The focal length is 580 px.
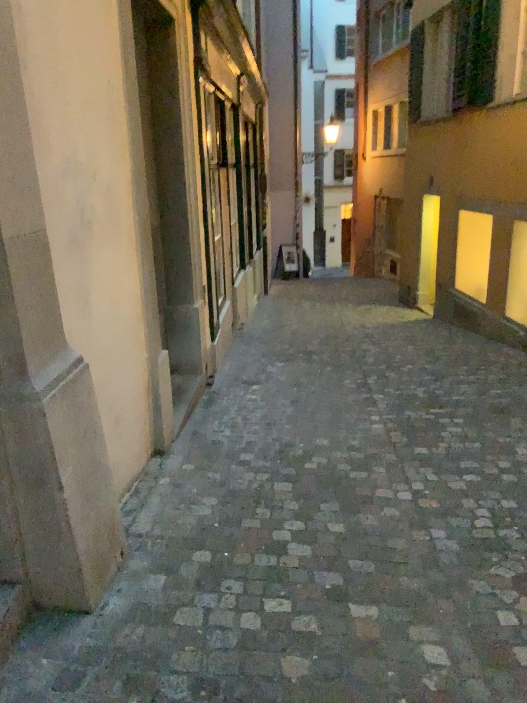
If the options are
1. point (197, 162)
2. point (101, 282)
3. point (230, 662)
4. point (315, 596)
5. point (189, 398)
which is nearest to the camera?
point (230, 662)

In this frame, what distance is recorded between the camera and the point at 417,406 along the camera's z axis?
4340mm

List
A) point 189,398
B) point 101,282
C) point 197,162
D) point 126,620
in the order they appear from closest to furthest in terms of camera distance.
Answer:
point 126,620, point 101,282, point 189,398, point 197,162

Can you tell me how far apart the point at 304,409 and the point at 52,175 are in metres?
2.64

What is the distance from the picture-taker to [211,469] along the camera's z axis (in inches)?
126

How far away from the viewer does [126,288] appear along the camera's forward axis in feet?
9.66

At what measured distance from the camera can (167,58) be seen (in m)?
4.36

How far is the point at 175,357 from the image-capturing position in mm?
4328

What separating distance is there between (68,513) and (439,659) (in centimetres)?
127

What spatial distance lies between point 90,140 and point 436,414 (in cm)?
295

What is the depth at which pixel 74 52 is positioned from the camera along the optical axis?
2.24 meters

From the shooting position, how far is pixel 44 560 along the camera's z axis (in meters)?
1.93

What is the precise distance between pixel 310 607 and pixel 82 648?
30.0 inches

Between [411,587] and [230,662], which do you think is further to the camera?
[411,587]

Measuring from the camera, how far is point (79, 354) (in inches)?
90.4

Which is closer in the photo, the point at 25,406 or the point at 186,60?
the point at 25,406

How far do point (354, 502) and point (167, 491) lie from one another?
0.93 meters

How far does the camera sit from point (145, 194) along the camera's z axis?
3.24 m

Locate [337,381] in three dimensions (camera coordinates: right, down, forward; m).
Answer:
(0.65, 0.33, 4.97)

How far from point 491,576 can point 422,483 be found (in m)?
0.84

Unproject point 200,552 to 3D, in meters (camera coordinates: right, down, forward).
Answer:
(-0.25, 0.85, 2.35)

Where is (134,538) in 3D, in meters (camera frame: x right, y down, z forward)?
(-0.54, 0.82, 2.45)
